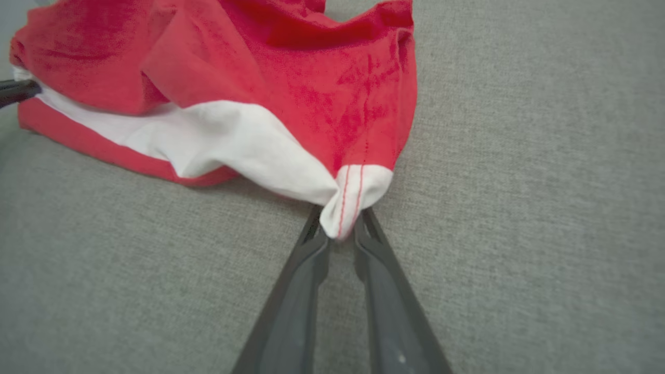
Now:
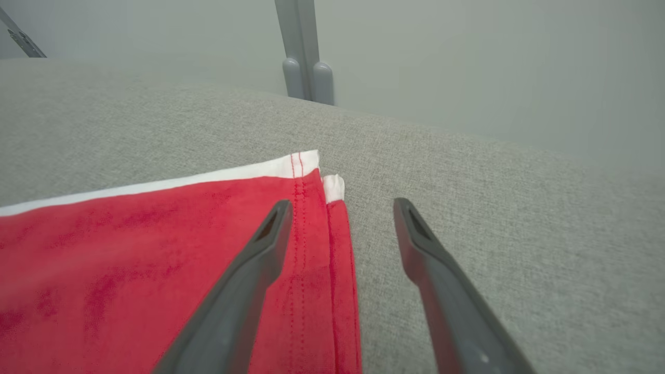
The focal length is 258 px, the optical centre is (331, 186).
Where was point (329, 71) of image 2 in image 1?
out of view
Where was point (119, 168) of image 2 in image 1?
out of view
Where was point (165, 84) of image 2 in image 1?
out of view
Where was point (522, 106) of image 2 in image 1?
out of view
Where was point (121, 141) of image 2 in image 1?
out of view
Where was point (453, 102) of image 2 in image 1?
out of view
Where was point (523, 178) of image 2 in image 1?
out of view
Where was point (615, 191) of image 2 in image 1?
out of view
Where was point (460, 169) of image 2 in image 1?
out of view
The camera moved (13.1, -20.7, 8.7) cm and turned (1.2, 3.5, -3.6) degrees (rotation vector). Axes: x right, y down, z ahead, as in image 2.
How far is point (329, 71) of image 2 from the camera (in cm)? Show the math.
Match in image 1: out of view, so can't triangulate
Depth by eye ≈ 49.4 cm
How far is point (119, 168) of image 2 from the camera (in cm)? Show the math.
Match in image 1: out of view, so can't triangulate
Depth by eye ≈ 18.0 cm
